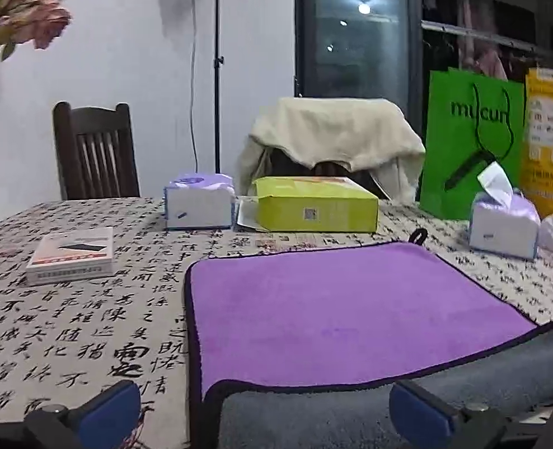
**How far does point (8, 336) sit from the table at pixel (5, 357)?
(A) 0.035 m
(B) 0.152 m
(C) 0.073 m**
(A) 0.035 m

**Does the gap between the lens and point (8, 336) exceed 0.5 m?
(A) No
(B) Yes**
(A) No

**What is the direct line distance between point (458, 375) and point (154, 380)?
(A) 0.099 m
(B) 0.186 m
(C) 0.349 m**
(B) 0.186 m

